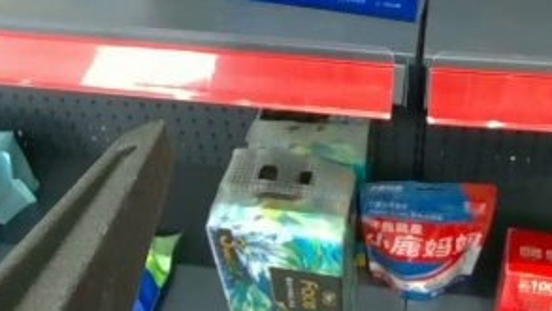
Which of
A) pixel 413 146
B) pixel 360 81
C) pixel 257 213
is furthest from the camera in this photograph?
pixel 413 146

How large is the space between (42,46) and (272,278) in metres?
0.30

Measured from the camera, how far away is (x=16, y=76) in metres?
0.50

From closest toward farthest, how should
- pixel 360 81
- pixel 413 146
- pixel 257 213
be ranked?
pixel 360 81 → pixel 257 213 → pixel 413 146

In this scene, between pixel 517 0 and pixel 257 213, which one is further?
pixel 257 213

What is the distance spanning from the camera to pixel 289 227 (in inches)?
23.16

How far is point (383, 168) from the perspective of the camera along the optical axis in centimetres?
82.1

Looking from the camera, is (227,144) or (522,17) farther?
(227,144)

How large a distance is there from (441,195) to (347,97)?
10.12 inches

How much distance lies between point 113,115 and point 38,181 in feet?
0.49

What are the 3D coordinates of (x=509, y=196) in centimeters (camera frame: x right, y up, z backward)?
(32.0, -5.7, -80.7)

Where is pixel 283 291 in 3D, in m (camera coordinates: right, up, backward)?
(0.011, -0.140, -0.641)

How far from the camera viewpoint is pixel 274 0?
48.5cm

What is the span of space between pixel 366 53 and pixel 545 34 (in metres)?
0.13

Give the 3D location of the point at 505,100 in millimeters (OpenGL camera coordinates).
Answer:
(159, 38, -409)

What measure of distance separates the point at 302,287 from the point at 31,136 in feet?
1.75

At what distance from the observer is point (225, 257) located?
0.62 m

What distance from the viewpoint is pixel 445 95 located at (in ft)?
1.37

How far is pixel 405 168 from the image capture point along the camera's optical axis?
0.81 m

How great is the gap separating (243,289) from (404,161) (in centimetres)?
28.7

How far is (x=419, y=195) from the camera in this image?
64.8cm

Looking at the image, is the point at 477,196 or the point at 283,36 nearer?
the point at 283,36

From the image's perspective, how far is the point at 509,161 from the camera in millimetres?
783
